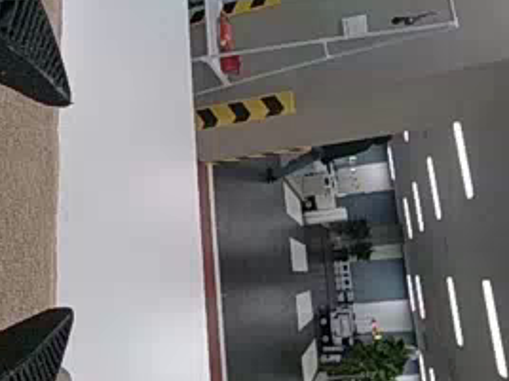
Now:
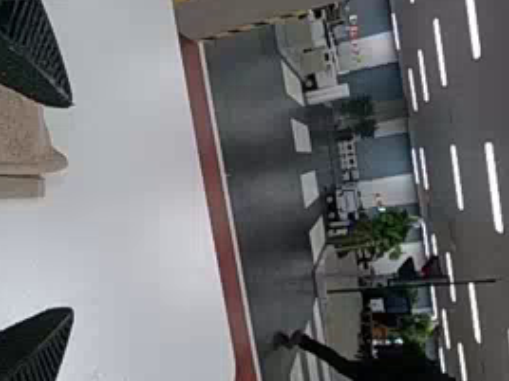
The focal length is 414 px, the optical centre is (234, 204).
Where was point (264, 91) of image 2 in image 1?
[266, 210]
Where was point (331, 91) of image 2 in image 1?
[329, 214]
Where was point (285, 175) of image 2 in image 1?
[280, 294]
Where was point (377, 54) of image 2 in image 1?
[373, 181]
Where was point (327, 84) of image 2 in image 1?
[326, 206]
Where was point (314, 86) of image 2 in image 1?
[313, 207]
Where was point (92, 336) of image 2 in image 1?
out of view
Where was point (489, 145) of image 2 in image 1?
[486, 282]
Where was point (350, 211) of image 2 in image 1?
[344, 336]
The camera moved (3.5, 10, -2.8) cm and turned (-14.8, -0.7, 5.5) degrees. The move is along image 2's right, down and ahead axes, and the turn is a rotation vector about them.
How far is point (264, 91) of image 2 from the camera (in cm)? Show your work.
Match in image 1: (266, 210)
Lens distortion: small
With the camera's turn undone = (266, 210) rotated by (14.8, 0.7, -5.5) degrees = (267, 98)
Disparity in y = 98 − 91 = 7 px, too small to triangulate
Estimated depth ≈ 518.9 cm
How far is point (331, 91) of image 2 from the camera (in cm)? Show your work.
Match in image 1: (329, 214)
Lens distortion: small
With the camera's turn undone = (329, 214) rotated by (14.8, 0.7, -5.5) degrees = (333, 95)
Disparity in y = 95 − 91 = 4 px, too small to triangulate
Estimated depth ≈ 881.2 cm
